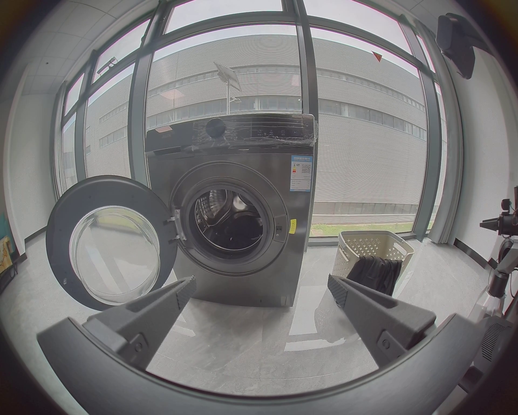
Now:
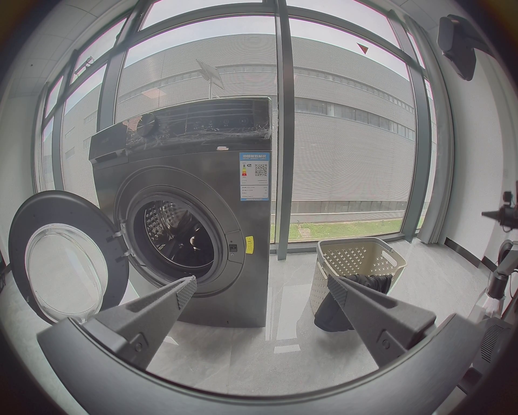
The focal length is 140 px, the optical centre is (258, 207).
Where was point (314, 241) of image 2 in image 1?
[332, 236]
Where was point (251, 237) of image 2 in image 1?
[294, 220]
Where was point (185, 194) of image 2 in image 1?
[245, 185]
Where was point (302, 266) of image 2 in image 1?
[321, 257]
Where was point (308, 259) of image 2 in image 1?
[327, 252]
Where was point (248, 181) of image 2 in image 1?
[296, 177]
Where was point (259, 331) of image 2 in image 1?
[287, 310]
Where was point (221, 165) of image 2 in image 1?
[277, 163]
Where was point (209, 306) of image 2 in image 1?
[247, 285]
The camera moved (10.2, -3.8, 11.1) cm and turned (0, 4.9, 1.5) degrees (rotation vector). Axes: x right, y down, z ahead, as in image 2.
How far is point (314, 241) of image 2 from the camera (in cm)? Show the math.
In image 1: (332, 236)
Lens distortion: too large to triangulate
Depth by eye ≈ 112.7 cm
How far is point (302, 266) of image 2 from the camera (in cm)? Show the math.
In image 1: (321, 257)
Lens distortion: too large to triangulate
Depth by eye ≈ 93.9 cm
